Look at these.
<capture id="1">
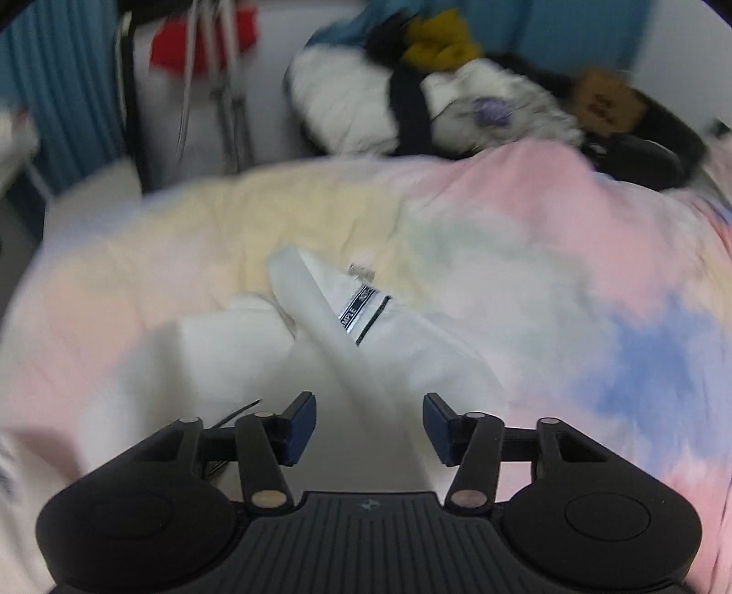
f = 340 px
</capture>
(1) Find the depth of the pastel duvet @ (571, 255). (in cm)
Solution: approximately 38.6 cm
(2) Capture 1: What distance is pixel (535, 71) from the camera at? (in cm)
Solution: approximately 111.4 cm
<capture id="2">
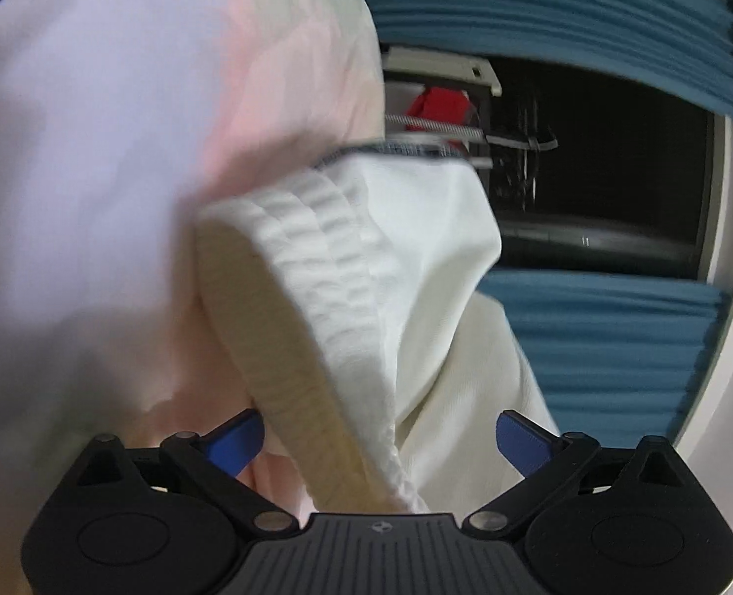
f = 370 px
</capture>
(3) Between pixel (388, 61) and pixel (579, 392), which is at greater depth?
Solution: pixel (579, 392)
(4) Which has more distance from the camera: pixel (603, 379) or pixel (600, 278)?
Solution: pixel (603, 379)
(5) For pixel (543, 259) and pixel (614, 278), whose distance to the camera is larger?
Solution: pixel (543, 259)
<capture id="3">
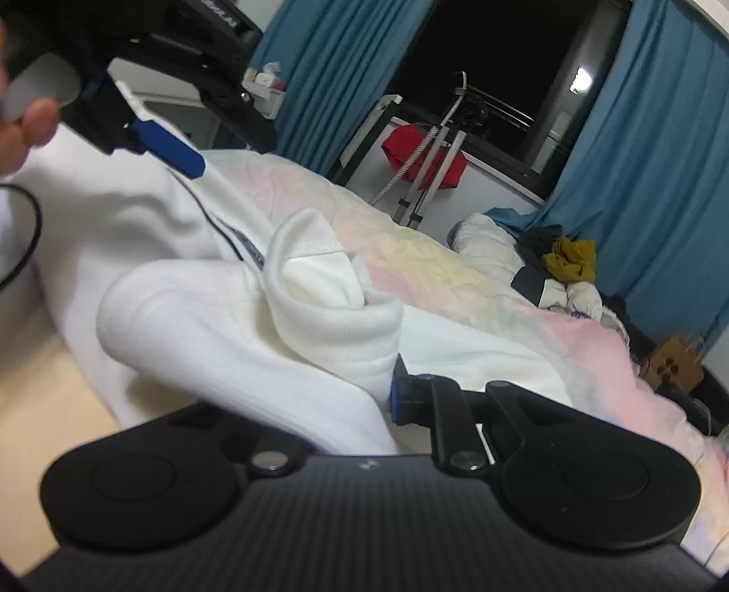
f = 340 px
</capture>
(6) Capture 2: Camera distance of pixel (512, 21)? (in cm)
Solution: approximately 116.5 cm
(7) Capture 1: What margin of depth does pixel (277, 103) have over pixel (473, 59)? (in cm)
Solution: approximately 42.5 cm
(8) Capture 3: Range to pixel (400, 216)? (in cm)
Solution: approximately 166.3 cm
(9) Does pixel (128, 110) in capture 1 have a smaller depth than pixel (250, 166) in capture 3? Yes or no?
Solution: no
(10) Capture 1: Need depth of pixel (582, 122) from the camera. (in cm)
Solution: approximately 114.9 cm
